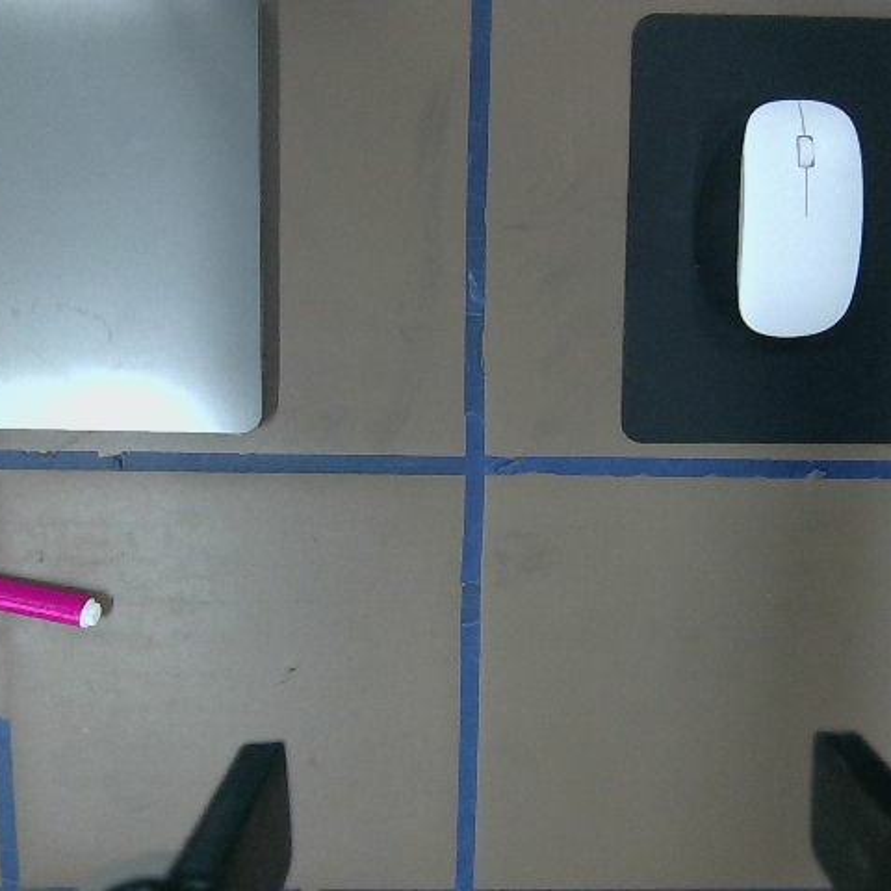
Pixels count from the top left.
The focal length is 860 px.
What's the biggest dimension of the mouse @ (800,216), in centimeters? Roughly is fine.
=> Approximately 11 cm.
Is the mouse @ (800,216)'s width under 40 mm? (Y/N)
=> N.
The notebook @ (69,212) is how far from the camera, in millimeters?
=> Approximately 414 mm.
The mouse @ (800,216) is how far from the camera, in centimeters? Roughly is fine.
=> Approximately 40 cm.
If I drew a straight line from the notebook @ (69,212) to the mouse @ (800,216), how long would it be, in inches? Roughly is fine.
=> Approximately 14 in.
